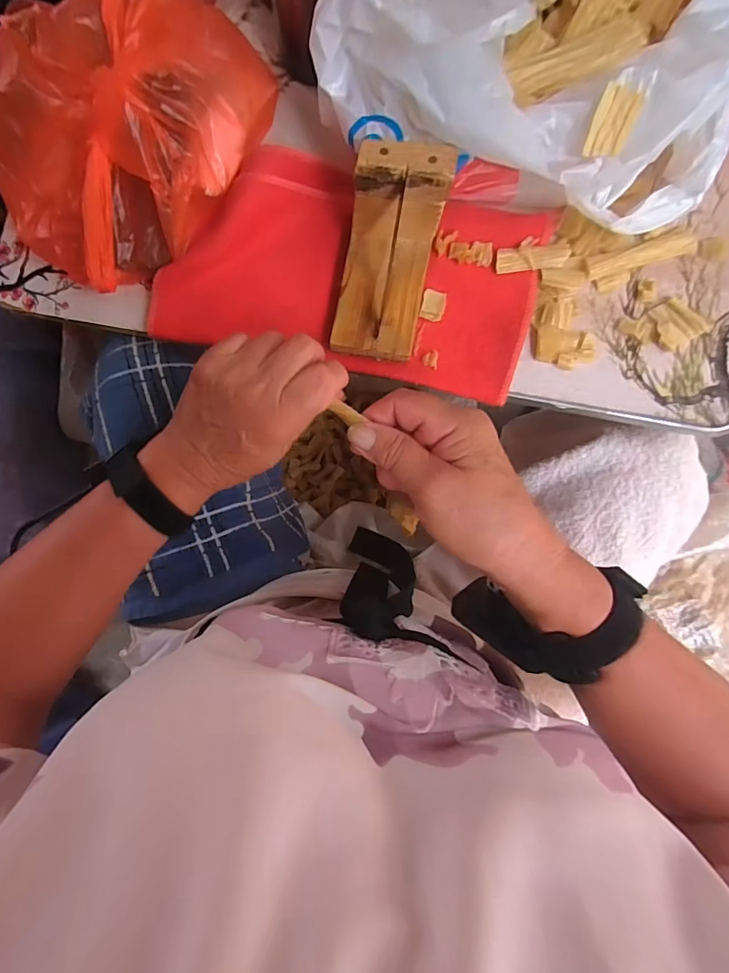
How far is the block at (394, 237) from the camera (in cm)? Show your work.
Endpoints: (410, 141), (374, 358)
Physical size ≈ 14.8 cm
Apparent size = √((410 − 374)² + (358 − 141)²) = 220 px
Focal length ≈ 450 px
Depth = focal length × physical size / apparent size = 450 × 14.8 / 220 = 30.3 cm
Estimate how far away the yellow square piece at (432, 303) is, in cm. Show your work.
Endpoints: (436, 290), (430, 322)
Physical size ≈ 2.4 cm
Apparent size = √((436 − 430)² + (322 − 290)²) = 33 px
Depth = focal length × physical size / apparent size = 450 × 2.4 / 33 = 32.7 cm
